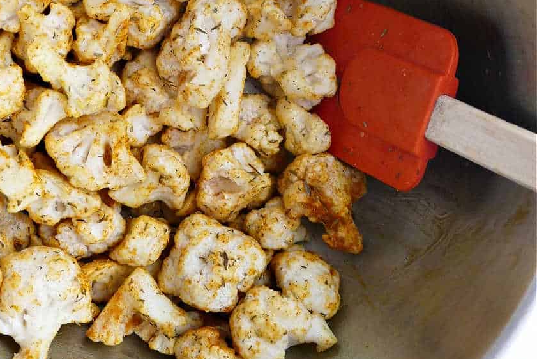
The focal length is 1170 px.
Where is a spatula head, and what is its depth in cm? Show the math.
Position in the image: (386, 89)
Opposite edges: (383, 6), (389, 184)
Apparent size = sqrt((389 - 383)^2 + (184 - 6)^2) = 178 px
Actual size ≈ 6.2 cm
Distance = focal length * actual size / apparent size = 1170 * 6.2 / 178 = 40.8 cm
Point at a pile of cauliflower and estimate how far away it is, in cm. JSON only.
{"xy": [128, 112], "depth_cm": 41.9}
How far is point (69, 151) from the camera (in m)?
0.405
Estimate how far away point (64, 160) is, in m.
0.404
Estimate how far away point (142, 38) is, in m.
0.416
